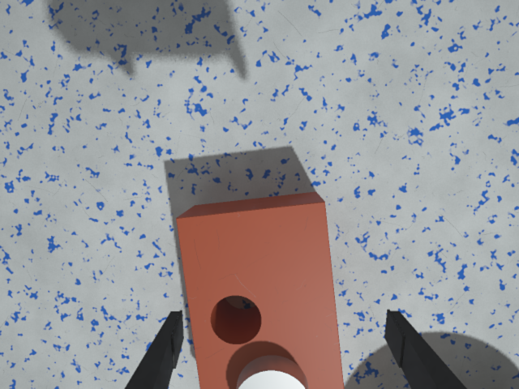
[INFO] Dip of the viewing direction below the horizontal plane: 83 deg
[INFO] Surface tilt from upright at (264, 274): 90 deg
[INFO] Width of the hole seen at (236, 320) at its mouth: 0.034 metres
